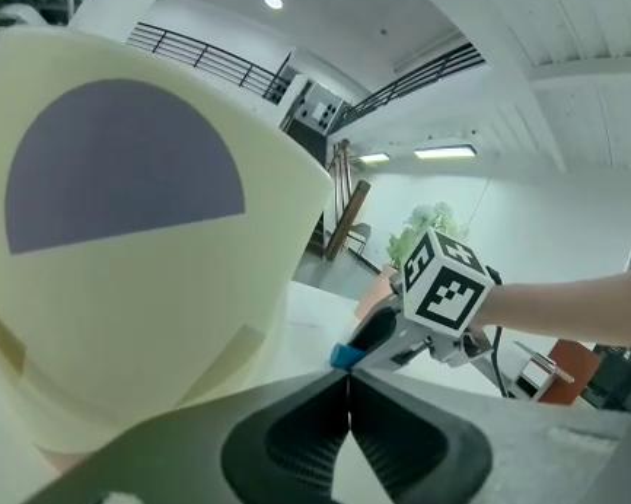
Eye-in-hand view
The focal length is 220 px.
Work out whether the spot at pixel [376, 233] or the spot at pixel [535, 174] is the more distant one. The spot at pixel [376, 233] is more distant.
Estimate depth: the spot at pixel [500, 127]. [m] Roughly is fine. About 1.9 metres from the camera.
Can you tell how far the spot at pixel [426, 184] is from the camera (m)? Roughly is fine. Roughly 3.6 metres from the viewpoint.
Depth difference? the spot at pixel [334, 58] vs. the spot at pixel [241, 229]. [m] Roughly is fine. 4.4 metres.
Give me the range from the camera to the spot at pixel [341, 89]. [m] Roughly is fine. Its depth is about 5.0 metres.
If you measured straight from the spot at pixel [341, 89] to the spot at pixel [376, 233] with a ruler, what would you get (m)? Roughly is fine. ~4.0 metres
